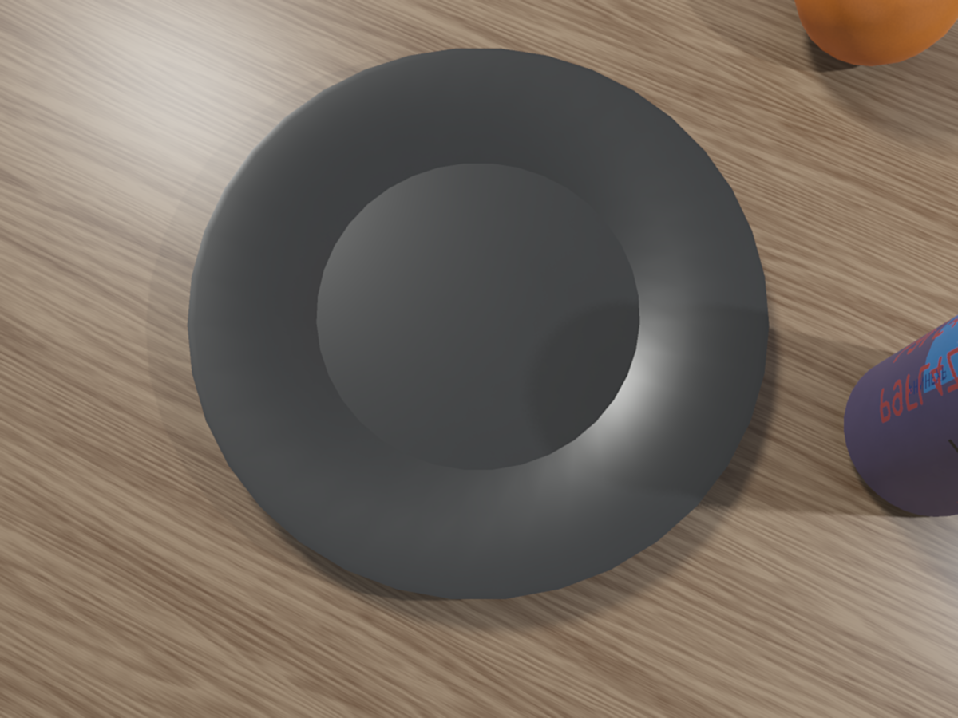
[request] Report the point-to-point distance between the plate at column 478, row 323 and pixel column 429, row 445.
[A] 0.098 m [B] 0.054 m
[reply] B
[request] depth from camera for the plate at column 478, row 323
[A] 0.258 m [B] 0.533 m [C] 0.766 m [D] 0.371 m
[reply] D
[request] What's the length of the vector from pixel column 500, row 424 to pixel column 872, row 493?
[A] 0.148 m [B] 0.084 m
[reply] A
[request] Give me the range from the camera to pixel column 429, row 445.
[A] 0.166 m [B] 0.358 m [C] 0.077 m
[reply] B
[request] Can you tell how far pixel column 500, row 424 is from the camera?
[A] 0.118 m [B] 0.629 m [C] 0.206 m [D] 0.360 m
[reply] D
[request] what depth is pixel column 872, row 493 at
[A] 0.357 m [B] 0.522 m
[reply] A
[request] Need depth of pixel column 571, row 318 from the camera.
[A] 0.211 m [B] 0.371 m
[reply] B
